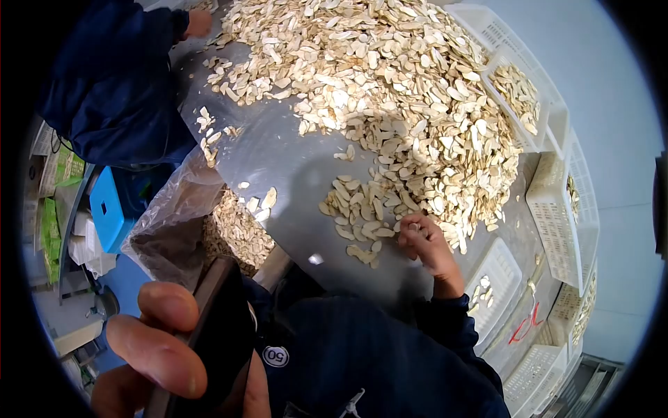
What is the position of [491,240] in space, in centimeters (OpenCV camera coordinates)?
(41.7, 9.6, 49.8)

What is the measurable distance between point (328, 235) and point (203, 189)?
1.734 ft

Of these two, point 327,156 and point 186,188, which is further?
point 186,188

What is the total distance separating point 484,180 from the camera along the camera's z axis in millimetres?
372

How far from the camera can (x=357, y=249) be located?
1.368 feet

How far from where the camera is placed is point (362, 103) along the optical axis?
40.1cm

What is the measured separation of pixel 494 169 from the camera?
37.8cm

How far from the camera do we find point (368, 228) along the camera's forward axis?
0.424 m

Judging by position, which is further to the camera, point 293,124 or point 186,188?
point 186,188

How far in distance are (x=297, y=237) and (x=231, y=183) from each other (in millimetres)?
177

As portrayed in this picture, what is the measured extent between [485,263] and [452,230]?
0.572 feet

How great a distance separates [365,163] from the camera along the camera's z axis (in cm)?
43.8

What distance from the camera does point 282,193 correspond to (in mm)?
404

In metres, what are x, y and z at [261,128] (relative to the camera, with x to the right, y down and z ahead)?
(-0.179, -0.166, 0.409)

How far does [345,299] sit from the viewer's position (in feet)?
0.977

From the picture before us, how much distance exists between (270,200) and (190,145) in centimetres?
34.6

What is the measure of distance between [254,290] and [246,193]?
0.223 meters

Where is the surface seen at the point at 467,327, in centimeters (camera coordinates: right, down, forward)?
(23.0, 22.9, 30.5)

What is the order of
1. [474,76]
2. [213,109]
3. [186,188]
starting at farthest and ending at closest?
1. [186,188]
2. [213,109]
3. [474,76]

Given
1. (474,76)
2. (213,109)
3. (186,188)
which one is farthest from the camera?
(186,188)

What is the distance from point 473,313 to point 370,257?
0.366 meters

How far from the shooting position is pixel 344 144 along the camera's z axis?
0.437 m
